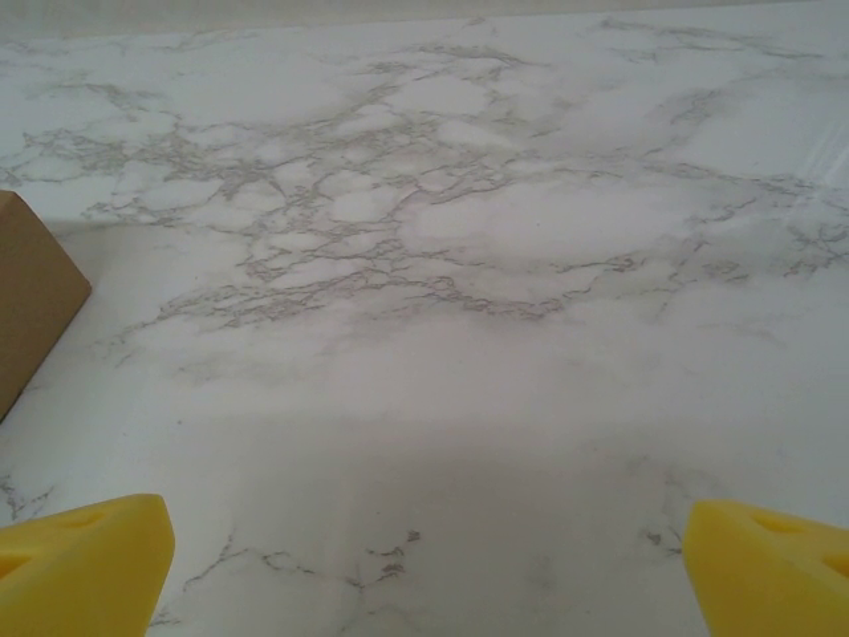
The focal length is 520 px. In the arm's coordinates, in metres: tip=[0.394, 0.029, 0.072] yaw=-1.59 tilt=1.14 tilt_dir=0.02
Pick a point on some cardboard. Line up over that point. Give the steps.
Cardboard: pixel (43, 285)
Where the gripper would land: (443, 603)
Offset right in the image ≈ -0.148 m
Offset up in the image ≈ 0.102 m
Image right, in the arm's axes = (cos(yaw), sin(yaw)) = (cos(-1.59), sin(-1.59)) = (-0.019, -1.000)
Image up, in the arm's axes = (-sin(yaw), cos(yaw)) = (1.000, -0.019)
Move = offset right × image right + offset up × image up = -0.148 × (-0.019, -1.000) + 0.102 × (1.000, -0.019) = (0.105, 0.146) m
Goal = tip + move = (0.394, 0.029) + (0.105, 0.146) = (0.499, 0.175) m
Length of the move = √(0.105² + 0.146²) = 0.180 m
Lined up before moving (within 0.02 m)? 0.180 ≥ 0.02, so no
